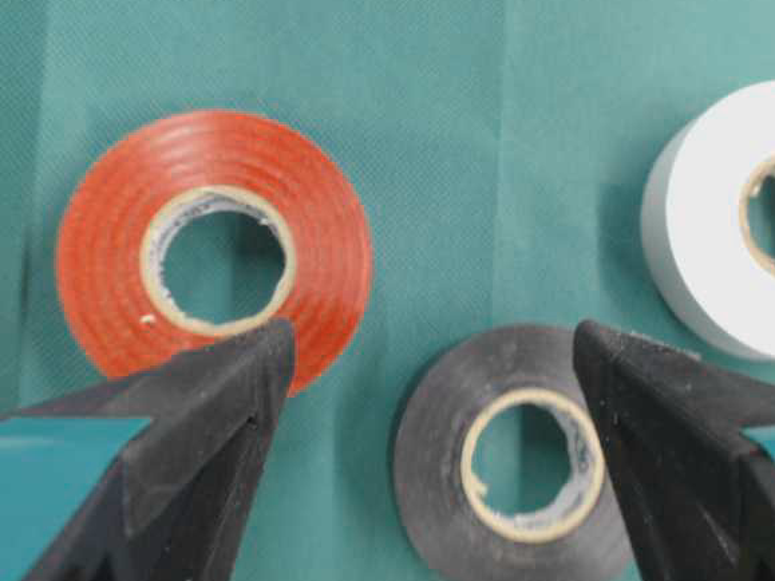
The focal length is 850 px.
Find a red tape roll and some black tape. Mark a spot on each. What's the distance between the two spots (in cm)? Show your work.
Red tape roll: pixel (185, 168), depth: about 20.5 cm
Black tape: pixel (515, 358), depth: about 21.4 cm
Gap in the image plane: about 9.3 cm
Depth gap = 21.4 - 20.5 = 0.9 cm
Total distance = sqrt(gap in the image plane^2 + depth gap^2) = sqrt(9.3^2 + 0.9^2) = 9.3 cm
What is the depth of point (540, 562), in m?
0.210
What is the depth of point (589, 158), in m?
0.242
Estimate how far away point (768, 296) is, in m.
0.225
